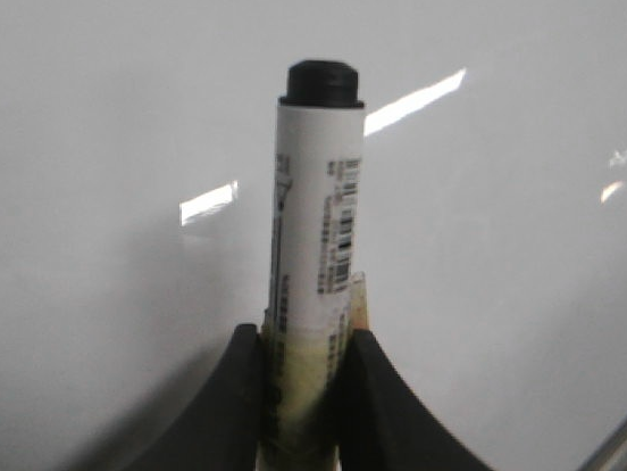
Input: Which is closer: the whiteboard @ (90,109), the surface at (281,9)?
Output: whiteboard @ (90,109)
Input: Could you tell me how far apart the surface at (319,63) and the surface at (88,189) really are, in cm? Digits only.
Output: 6.8
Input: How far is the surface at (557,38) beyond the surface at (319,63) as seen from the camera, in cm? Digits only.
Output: 12.3
